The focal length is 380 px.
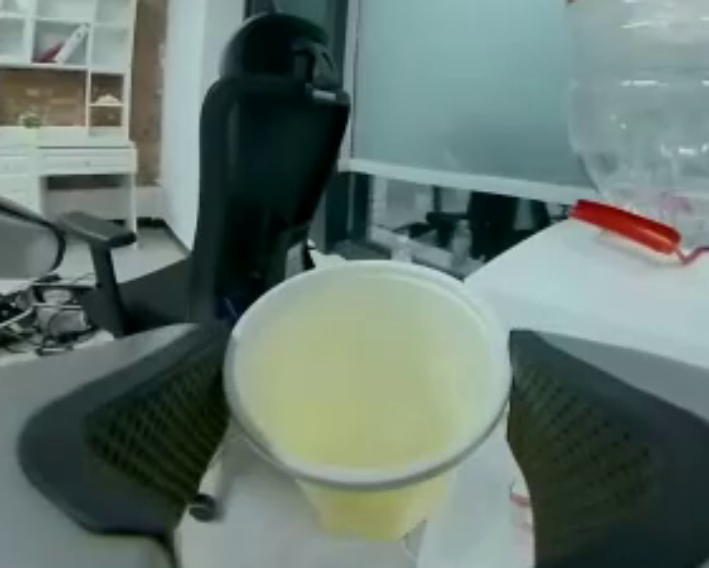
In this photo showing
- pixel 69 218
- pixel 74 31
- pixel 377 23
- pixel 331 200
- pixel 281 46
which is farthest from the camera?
pixel 74 31

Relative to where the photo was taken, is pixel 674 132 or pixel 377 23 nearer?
pixel 674 132

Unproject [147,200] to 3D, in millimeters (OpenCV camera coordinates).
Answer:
(-1551, -540, 2632)

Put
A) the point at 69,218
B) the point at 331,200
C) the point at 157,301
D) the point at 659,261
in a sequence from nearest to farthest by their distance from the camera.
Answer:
the point at 659,261 → the point at 69,218 → the point at 157,301 → the point at 331,200

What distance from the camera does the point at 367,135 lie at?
1333 millimetres

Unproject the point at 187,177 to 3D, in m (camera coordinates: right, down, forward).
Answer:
(-0.991, -0.576, 2.096)

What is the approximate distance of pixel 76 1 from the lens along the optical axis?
1.67m

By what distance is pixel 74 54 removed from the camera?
1834mm

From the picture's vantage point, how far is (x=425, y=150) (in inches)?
45.17

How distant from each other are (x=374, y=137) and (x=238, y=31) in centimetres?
79.7

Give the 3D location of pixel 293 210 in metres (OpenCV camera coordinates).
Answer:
(-0.143, -0.166, 0.880)

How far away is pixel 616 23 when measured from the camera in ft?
0.61

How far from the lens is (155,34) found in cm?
215.6

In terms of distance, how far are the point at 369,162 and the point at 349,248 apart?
365mm

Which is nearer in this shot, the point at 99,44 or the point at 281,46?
the point at 281,46

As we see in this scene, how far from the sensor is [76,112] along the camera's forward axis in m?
2.06

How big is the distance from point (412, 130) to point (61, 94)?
2.40m

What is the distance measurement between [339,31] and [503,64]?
0.69 metres

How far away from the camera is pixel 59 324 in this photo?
4.419 feet

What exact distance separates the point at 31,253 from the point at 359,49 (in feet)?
4.59

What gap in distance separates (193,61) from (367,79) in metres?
1.20

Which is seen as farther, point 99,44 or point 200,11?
point 99,44

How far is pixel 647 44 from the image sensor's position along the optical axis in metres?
0.17
